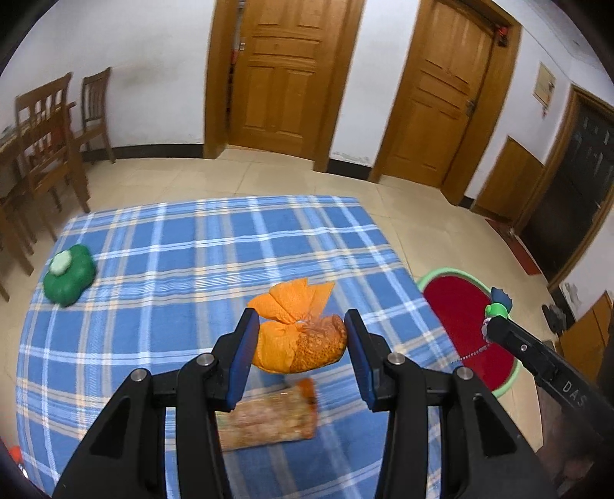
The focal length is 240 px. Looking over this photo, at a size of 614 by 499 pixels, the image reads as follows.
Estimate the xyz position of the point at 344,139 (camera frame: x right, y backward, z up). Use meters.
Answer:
(0.295, -1.588, 0.847)

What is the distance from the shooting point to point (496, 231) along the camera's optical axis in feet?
5.928

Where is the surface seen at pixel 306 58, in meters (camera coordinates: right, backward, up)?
(0.011, -1.328, 1.472)

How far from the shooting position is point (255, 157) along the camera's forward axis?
1799 mm

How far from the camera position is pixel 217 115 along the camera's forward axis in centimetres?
151.4

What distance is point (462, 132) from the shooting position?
1.654m

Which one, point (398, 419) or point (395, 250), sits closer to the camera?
point (398, 419)

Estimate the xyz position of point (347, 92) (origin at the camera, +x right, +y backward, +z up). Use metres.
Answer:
(0.291, -1.323, 1.105)

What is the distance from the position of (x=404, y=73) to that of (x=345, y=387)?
71.56 inches

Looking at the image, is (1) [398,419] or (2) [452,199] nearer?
(1) [398,419]

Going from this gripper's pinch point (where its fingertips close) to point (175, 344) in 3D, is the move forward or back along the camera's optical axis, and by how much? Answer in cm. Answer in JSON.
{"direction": "forward", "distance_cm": 6.2}

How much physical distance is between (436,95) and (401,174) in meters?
0.848

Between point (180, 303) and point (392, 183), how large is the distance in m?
2.009

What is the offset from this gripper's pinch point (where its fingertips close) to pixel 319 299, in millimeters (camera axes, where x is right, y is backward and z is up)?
(9, -12, 7)

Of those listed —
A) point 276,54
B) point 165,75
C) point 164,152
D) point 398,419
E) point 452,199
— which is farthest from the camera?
point 452,199

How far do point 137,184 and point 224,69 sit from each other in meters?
1.063

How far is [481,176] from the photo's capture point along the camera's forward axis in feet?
5.533

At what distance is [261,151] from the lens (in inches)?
74.56

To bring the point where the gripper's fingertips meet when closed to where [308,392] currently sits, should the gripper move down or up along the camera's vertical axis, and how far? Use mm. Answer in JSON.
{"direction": "down", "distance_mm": 76}

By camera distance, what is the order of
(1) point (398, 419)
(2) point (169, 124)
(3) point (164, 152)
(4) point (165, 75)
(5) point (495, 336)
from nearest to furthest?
(1) point (398, 419) < (5) point (495, 336) < (4) point (165, 75) < (2) point (169, 124) < (3) point (164, 152)

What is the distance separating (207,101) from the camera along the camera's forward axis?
4.455 feet

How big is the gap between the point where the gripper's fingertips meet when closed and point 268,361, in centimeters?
3.3

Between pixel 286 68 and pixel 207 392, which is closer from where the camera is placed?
pixel 207 392

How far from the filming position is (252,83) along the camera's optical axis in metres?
1.518

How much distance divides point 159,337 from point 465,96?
2480 millimetres

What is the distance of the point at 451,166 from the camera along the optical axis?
189.4 centimetres

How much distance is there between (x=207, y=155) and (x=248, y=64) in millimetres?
844
